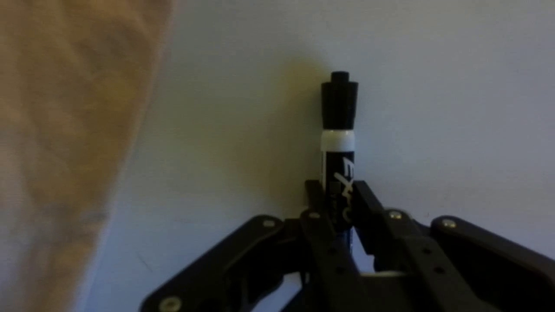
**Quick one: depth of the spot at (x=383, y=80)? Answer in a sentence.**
The camera is 166 mm from the spot at (x=383, y=80).

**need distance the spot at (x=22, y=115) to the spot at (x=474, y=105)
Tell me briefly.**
Approximately 234 mm.

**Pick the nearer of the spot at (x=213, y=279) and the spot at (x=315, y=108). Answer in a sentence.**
The spot at (x=213, y=279) is closer to the camera.

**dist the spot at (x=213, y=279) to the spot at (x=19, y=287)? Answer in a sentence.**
My estimate is 153 mm.

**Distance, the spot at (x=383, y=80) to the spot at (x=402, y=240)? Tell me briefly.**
Straight line: 93 mm.

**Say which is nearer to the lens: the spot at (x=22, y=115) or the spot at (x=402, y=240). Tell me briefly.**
The spot at (x=402, y=240).

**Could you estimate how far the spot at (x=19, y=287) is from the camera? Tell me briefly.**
Depth: 174 mm.

